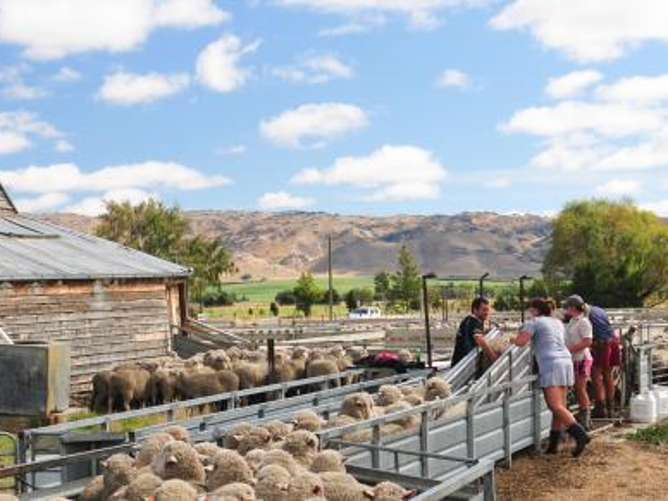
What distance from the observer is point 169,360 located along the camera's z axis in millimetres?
23356

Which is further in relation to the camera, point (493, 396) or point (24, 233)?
point (24, 233)

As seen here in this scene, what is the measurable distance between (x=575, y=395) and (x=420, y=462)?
6522mm

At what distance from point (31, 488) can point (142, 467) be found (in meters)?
1.40

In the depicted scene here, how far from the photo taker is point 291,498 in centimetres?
666

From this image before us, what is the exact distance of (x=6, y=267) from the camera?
21810 mm

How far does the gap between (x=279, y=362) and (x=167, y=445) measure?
14.6 metres

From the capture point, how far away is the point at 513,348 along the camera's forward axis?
43.4 ft

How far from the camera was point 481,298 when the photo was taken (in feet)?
44.8

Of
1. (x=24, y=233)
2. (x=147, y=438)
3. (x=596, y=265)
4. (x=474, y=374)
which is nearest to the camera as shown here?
(x=147, y=438)

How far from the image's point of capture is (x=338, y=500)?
6.75m

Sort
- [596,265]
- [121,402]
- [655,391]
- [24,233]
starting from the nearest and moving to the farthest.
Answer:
[655,391] < [121,402] < [24,233] < [596,265]

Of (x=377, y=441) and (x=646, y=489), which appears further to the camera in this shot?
(x=646, y=489)

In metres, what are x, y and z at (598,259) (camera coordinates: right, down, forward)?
(19.90, 0.65, 78.41)

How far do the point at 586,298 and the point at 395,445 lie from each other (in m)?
58.2

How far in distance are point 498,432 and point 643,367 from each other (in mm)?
6379

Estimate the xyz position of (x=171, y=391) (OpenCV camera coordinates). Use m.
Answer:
(-3.33, 2.89, 21.04)

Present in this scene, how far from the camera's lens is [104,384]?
71.0 feet

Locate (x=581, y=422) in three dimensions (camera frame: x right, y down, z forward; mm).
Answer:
(3533, 2464, 14888)

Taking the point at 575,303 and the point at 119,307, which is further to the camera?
the point at 119,307

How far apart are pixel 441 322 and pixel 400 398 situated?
111 feet

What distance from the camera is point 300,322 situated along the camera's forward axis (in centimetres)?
5628

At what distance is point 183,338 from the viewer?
27.8m
